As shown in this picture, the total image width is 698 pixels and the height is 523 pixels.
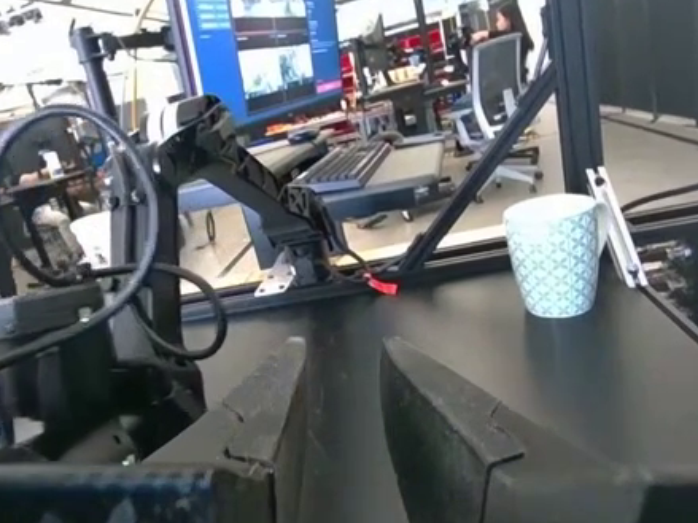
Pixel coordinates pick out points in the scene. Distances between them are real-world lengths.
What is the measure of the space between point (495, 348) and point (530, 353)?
1.28 inches

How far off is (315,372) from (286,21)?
93.0 cm

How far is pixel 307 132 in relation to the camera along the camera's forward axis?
1.443 metres

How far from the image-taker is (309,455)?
407mm

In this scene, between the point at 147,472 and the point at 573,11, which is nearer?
the point at 147,472

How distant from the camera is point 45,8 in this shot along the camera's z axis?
13.672 feet

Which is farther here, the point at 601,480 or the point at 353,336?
the point at 353,336

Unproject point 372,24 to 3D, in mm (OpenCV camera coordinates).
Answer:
(166, -1765, 3886)

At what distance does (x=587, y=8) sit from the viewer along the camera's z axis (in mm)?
574

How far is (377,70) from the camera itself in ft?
12.104

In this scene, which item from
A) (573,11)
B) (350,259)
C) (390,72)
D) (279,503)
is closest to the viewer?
(279,503)

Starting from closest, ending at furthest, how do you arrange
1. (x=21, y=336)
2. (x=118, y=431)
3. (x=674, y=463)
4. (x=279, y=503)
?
(x=279, y=503) → (x=21, y=336) → (x=118, y=431) → (x=674, y=463)

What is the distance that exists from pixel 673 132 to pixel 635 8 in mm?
971

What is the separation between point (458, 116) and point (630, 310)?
130.38 inches

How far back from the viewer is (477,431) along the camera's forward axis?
0.068m

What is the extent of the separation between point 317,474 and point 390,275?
0.351 meters

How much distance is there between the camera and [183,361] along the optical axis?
35.3 centimetres

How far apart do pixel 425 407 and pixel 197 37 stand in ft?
3.126

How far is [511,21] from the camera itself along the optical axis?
4026 mm

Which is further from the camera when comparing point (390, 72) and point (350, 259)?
point (390, 72)

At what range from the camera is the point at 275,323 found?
2.196ft

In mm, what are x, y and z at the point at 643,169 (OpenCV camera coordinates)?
(1953, -615, 3646)

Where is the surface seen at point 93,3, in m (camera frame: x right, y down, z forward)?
(-2.216, -2.230, 4.249)
